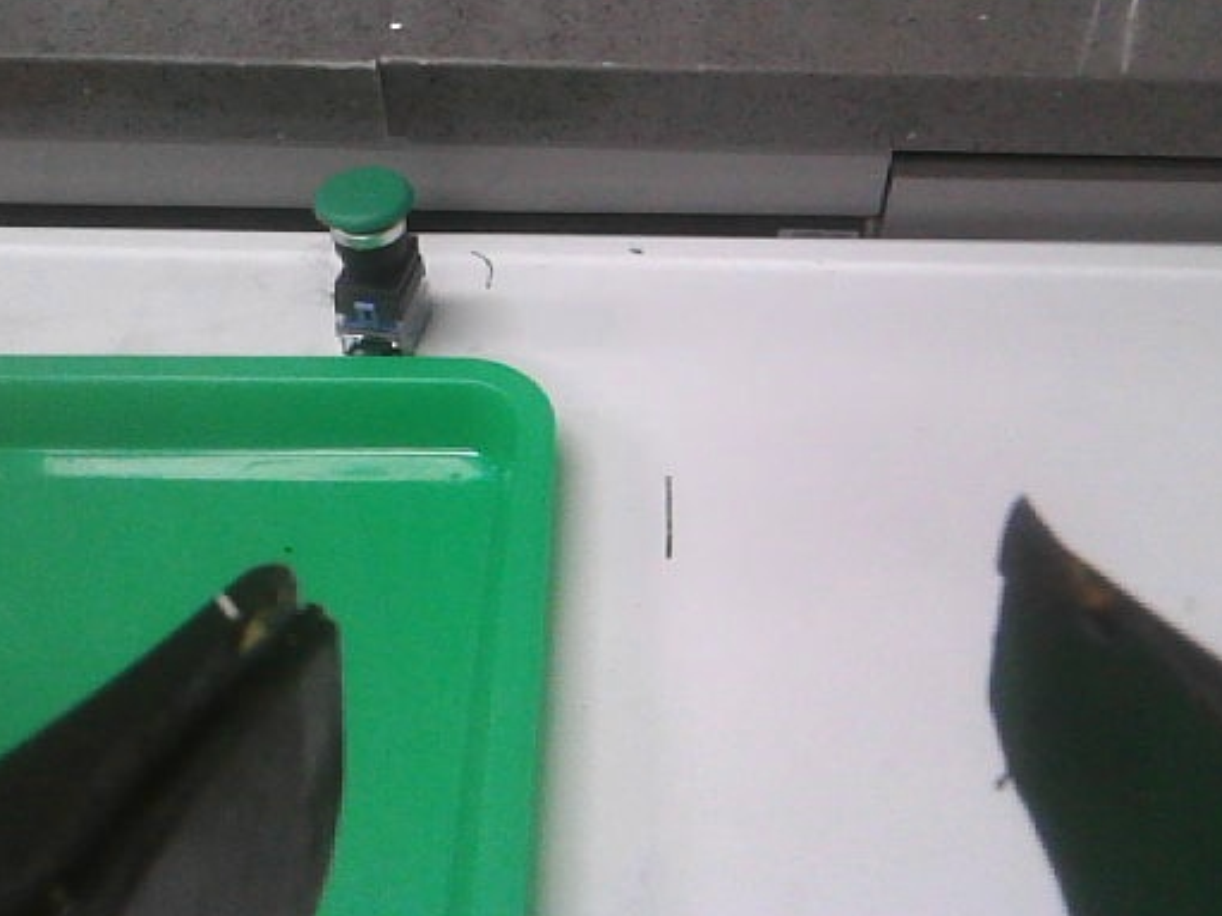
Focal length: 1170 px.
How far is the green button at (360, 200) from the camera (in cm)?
45.4
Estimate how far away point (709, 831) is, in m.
0.35
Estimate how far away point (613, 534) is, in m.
0.43
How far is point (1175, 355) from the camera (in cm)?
51.0
